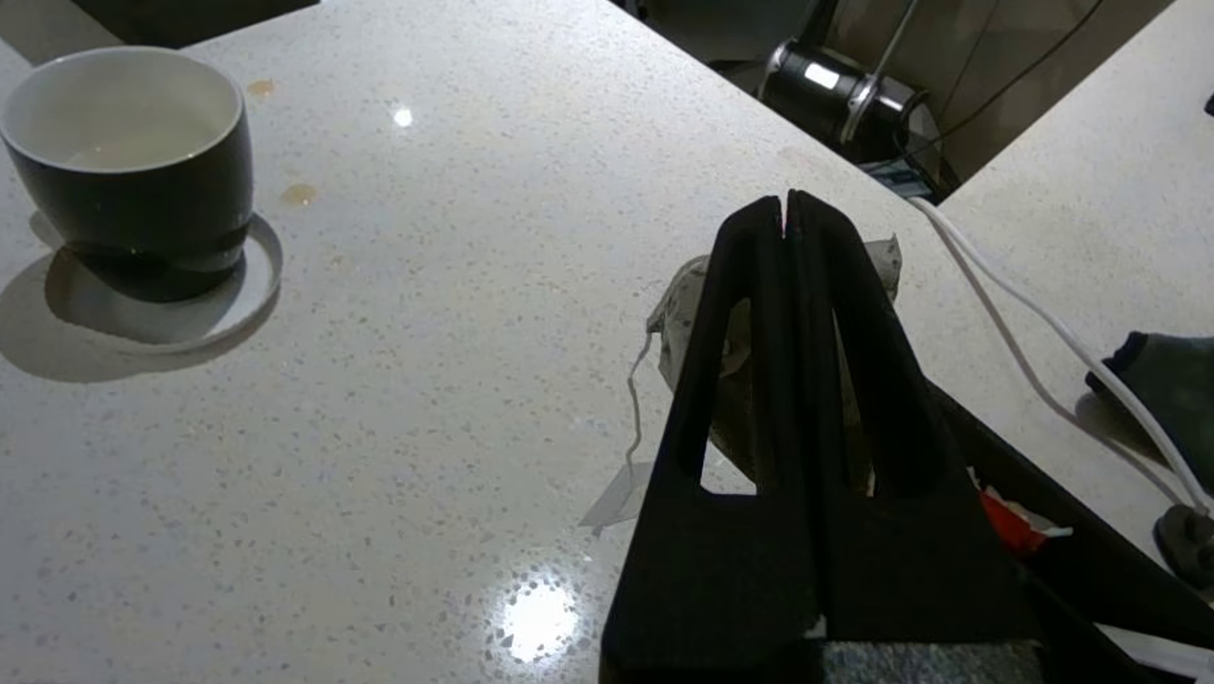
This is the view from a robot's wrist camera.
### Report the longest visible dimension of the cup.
Approx. 11.9 centimeters.

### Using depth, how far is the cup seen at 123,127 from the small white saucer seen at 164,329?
Approx. 9.6 centimeters.

